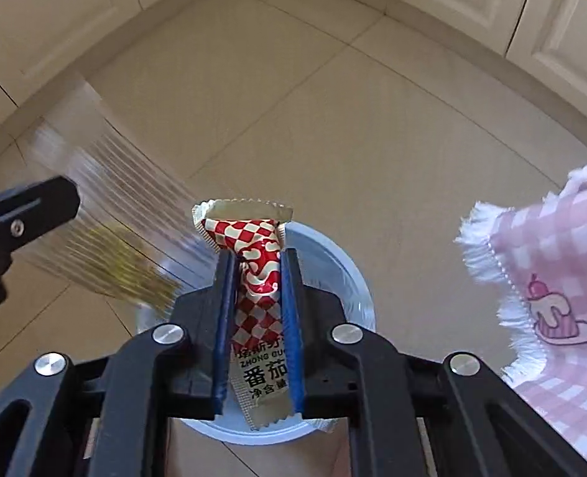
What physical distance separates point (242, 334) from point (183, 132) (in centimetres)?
74.5

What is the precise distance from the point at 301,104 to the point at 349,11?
361 millimetres

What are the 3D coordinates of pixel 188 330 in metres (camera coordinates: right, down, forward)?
(-0.023, 0.022, 0.085)

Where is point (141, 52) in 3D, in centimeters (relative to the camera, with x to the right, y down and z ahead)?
(-41.2, -49.4, 89.4)

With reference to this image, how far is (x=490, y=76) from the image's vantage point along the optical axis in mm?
789

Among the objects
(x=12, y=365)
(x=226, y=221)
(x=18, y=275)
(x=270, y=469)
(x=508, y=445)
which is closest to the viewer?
(x=508, y=445)

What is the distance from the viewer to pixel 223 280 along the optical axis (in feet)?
0.334

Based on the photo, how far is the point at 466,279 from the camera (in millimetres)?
639

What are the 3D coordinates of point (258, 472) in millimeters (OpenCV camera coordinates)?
(-46, 391, 546)

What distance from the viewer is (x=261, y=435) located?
1.130ft

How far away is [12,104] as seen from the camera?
0.727m

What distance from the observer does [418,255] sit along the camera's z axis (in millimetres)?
662

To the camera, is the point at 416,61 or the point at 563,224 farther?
the point at 416,61

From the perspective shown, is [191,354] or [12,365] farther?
[12,365]

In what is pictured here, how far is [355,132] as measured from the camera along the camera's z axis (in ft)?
2.492

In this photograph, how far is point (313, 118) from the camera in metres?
0.778

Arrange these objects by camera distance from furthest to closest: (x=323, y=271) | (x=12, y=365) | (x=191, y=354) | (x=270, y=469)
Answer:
(x=12, y=365) > (x=270, y=469) > (x=323, y=271) > (x=191, y=354)

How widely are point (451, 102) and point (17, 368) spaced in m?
1.097

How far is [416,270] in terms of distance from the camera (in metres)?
0.653

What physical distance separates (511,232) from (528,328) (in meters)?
0.070

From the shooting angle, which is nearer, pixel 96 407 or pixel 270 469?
pixel 96 407

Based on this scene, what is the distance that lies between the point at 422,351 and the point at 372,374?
59.2 cm

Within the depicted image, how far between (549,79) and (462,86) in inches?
8.54
